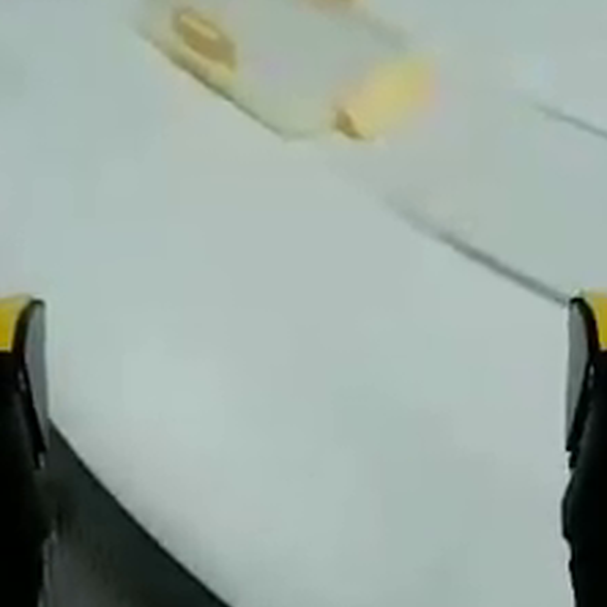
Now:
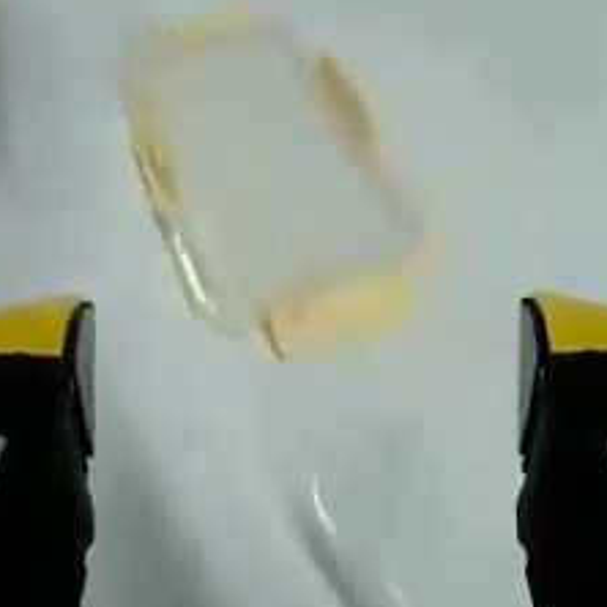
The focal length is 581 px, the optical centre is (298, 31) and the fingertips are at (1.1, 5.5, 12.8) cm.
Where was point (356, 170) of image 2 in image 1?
[347, 21]
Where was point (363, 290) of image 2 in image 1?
[392, 76]
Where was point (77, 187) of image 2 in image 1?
[140, 101]
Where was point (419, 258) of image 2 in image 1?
[421, 52]
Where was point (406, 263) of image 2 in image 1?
[413, 55]
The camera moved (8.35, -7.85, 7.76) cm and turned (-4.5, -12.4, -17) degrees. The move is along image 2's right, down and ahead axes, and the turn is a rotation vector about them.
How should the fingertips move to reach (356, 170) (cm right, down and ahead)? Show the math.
Same point in image 1: (347, 21)
Lens distortion: small
With the camera's turn undone = (347, 21) rotated by (4.5, 12.4, 17) degrees = (484, 9)
Shift in y = 9 - 170 = -161 px
Pixels from centre = 9 - 31 = -22 px
Depth = (focal length * move down - pixels from centre * move ahead) / shift = (581 * (-7.85) - (-22) * 7.76) / (-161) = (-4560.85 - (-170.72)) / (-161) = -4390.13 / (-161) = 27.3 cm
Right of the camera ≈ 2.8 cm
Down from the camera ≈ 6.7 cm
From the fingertips = (right, down, depth) - fingertips = (2.8, 6.7, 27.3) - (1.1, 5.5, 12.8) = (1.7, 1.2, 14.5) cm
If I closed now, would that point be between the fingertips? no
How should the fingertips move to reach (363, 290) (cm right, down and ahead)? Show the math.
Same point in image 1: (392, 76)
Lens distortion: too large to triangulate
Depth by eye ≈ 22.6 cm
Right of the camera ≈ 2.7 cm
Down from the camera ≈ 10.9 cm
From the fingertips = (right, down, depth) - fingertips = (2.7, 10.9, 22.6) - (1.1, 5.5, 12.8) = (1.6, 5.4, 9.8) cm
If I closed now, would that point be between the fingertips? no
